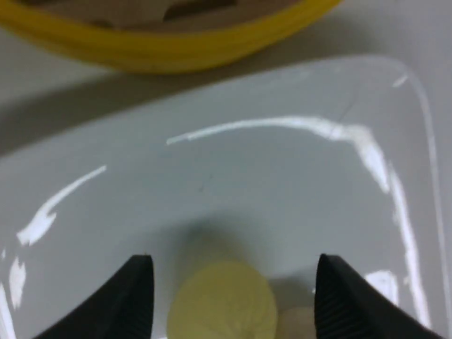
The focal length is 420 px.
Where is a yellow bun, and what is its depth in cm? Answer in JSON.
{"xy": [222, 306], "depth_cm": 18.7}
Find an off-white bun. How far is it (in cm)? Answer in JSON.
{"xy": [295, 322], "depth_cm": 21.4}
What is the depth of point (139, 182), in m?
0.204
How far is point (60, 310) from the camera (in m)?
0.211
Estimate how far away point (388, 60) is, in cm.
21.4
